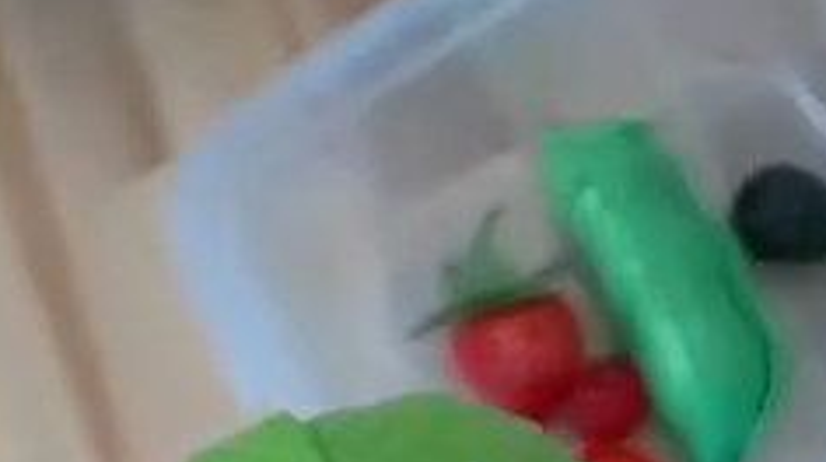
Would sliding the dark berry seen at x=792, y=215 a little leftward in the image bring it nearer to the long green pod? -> Yes
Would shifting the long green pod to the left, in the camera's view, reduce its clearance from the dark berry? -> No
